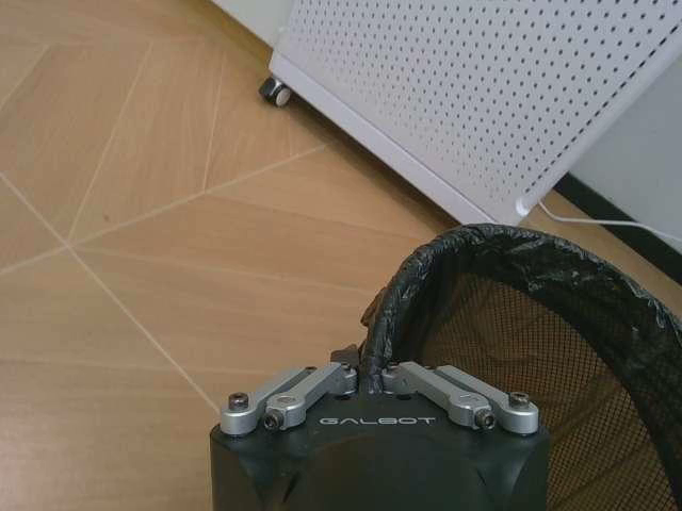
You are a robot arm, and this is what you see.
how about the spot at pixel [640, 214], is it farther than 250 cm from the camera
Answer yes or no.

no

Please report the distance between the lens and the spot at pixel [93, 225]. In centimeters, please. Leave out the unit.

50.3

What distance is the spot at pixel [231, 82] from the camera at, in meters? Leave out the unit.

0.832

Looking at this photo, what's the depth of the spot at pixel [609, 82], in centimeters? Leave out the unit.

51.9

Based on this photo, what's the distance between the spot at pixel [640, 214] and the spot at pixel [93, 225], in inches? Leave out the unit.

45.3

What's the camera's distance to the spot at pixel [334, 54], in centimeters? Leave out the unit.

71.6

